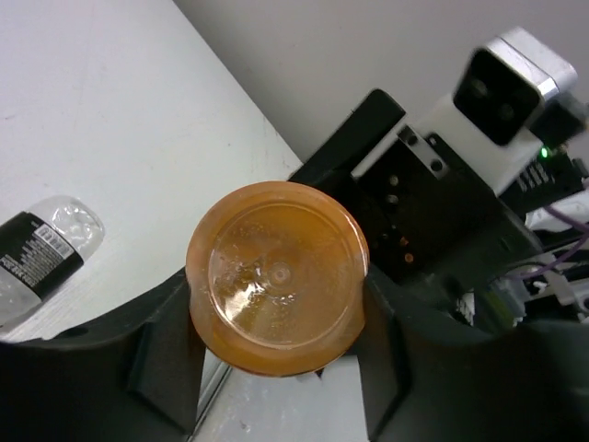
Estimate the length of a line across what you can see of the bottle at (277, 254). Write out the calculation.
Physical size ≈ 6.4 cm
Endpoints: (269, 374), (283, 182)
Size in the image = √((283 − 269)² + (374 − 182)²) = 193 px
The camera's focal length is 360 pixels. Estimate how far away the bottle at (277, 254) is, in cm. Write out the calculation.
Depth = focal length × physical size ÷ size in the image = 360 × 6.4 ÷ 193 = 11.9 cm
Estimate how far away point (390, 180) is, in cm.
21.5
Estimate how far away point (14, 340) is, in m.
0.29
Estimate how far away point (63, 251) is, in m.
0.28
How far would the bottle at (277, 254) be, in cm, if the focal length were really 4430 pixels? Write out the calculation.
Depth = focal length × physical size ÷ size in the image = 4430 × 6.4 ÷ 193 = 146.9 cm
